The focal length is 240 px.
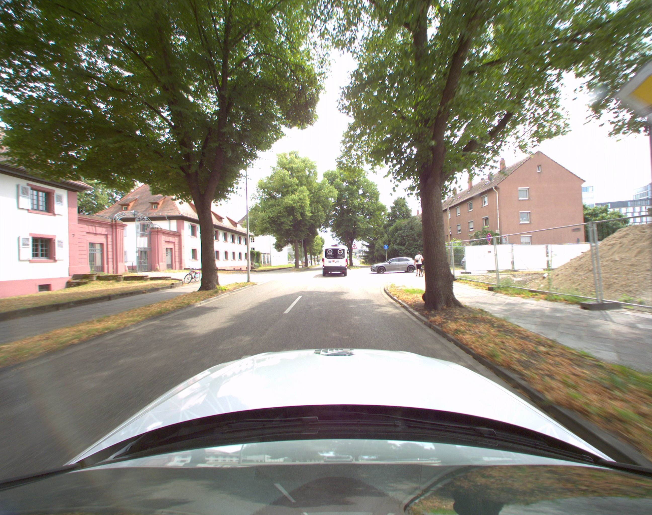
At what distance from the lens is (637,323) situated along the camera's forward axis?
4.33m

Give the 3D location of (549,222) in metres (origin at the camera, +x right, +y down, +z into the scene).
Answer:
(25.54, -3.94, 27.44)

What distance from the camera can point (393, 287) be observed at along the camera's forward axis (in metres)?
11.1

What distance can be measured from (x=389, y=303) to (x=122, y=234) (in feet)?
78.4

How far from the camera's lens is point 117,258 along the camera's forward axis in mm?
20714

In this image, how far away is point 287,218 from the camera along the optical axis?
30.5 meters

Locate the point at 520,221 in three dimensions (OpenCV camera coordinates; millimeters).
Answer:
(22338, -4044, 27535)

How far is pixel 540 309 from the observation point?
18.9 feet

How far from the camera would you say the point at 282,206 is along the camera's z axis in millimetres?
29893

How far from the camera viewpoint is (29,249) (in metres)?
14.8

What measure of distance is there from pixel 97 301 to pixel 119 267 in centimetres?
1423

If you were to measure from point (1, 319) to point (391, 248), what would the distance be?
1342 inches

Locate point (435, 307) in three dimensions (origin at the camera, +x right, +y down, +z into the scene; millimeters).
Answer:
(2711, 1211, 6014)

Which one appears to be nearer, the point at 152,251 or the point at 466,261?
the point at 466,261

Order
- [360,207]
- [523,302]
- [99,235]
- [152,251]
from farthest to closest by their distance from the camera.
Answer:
1. [360,207]
2. [152,251]
3. [99,235]
4. [523,302]

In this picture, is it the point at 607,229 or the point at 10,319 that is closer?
the point at 10,319

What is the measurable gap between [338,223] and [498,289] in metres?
35.7

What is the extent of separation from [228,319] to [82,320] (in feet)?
12.1

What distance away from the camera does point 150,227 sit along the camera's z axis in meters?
25.3

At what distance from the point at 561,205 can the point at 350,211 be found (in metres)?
27.7

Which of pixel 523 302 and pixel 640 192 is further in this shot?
pixel 523 302

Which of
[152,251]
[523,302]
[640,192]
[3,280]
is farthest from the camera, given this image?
[152,251]

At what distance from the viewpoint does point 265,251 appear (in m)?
69.8
